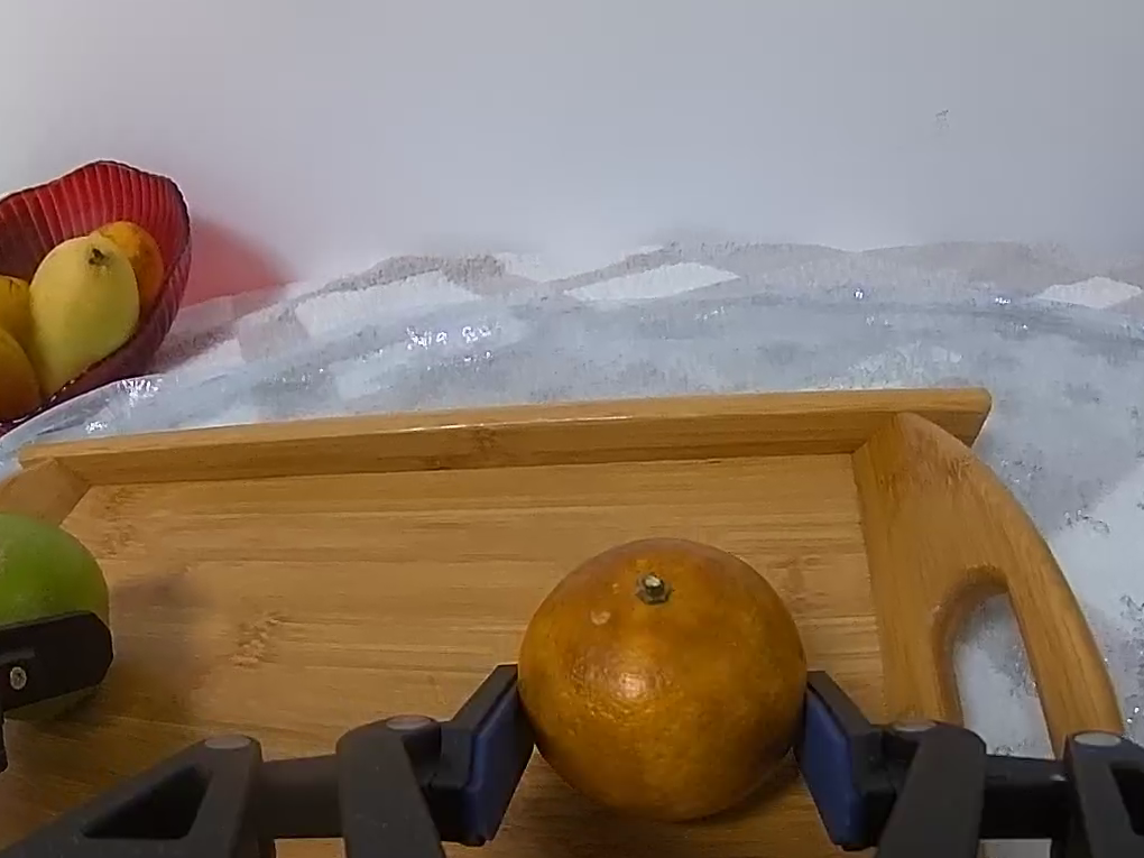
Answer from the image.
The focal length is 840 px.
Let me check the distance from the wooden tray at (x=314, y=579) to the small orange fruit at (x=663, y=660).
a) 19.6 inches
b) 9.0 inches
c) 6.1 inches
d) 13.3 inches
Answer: c) 6.1 inches
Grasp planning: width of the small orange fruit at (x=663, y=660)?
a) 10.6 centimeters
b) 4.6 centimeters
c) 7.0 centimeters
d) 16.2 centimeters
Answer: b) 4.6 centimeters
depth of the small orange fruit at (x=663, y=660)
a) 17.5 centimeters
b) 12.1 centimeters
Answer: b) 12.1 centimeters
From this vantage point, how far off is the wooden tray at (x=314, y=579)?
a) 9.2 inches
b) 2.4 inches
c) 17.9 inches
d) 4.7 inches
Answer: a) 9.2 inches
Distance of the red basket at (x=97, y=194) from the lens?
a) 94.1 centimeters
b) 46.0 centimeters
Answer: b) 46.0 centimeters
